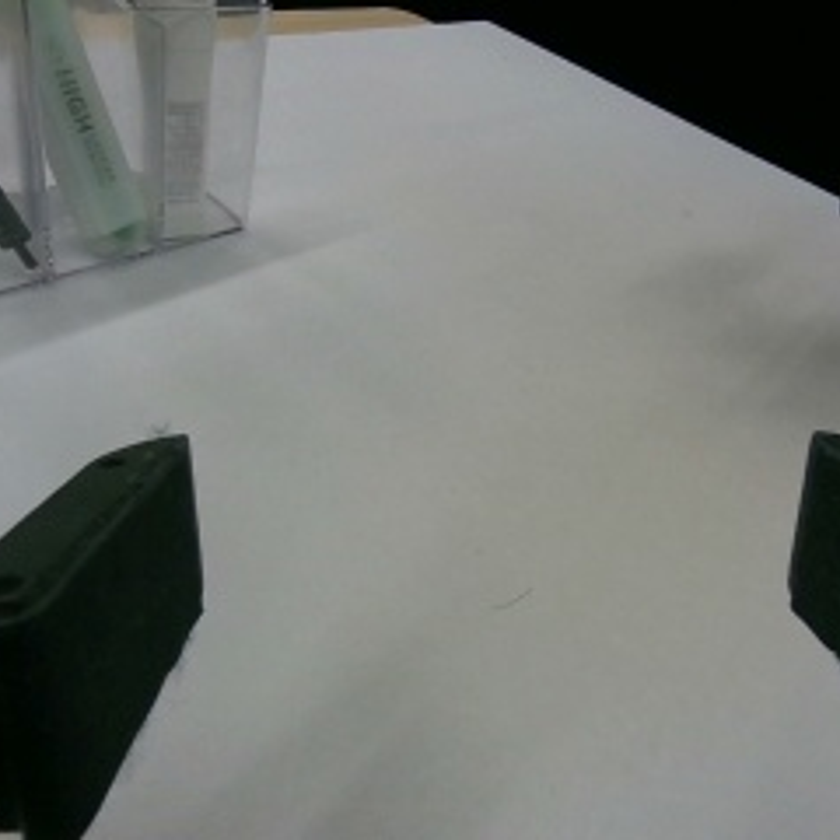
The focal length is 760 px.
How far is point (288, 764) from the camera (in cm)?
16.0
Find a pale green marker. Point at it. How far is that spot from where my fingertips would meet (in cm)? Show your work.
Where the fingertips would meet: at (502, 471), depth ≈ 11.4 cm
Pale green marker: at (82, 120), depth ≈ 22.7 cm
Forward = object depth - fingertip depth = 22.7 - 11.4 = 11.3 cm
Right of the fingertips ≈ -11.6 cm
Down from the fingertips ≈ -9.8 cm
Straight-line distance = √(forward² + right² + down²) = √(11.3² + (-11.6)² + (-9.8)²) = 18.9 cm
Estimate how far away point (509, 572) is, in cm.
21.3
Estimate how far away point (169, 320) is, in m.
0.257
